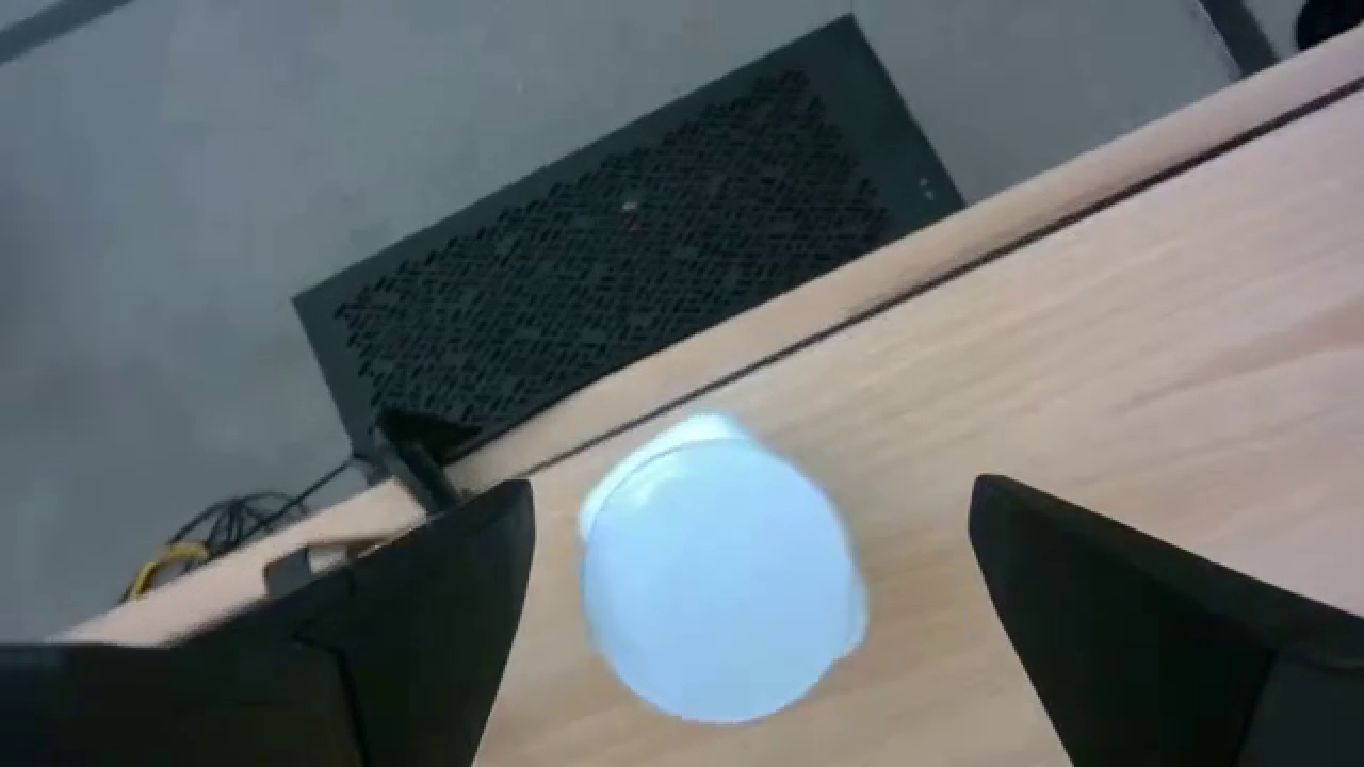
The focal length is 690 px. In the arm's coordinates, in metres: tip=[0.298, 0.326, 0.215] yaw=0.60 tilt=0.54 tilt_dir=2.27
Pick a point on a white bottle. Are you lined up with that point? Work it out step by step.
White bottle: at (721, 578)
Going straight down, the gripper lands at: (752, 511)
Gap right in the picture ≈ -0.005 m
Gap up in the picture ≈ -0.011 m
Picture right, in the arm's axes = (cos(yaw), sin(yaw)) = (cos(0.60), sin(0.60)) = (0.825, 0.565)
Picture up, in the arm's axes = (-sin(yaw), cos(yaw)) = (-0.565, 0.825)
Move = gap right × picture right + gap up × picture up = -0.005 × (0.825, 0.565) + (-0.011) × (-0.565, 0.825) = (0.002, -0.012) m
Goal = tip + move = (0.298, 0.326) + (0.002, -0.012) = (0.300, 0.314) m
Distance to move = √(0.002² + (-0.012)²) = 0.012 m
Lined up (within 0.02 m)? 0.012 < 0.02, so yes
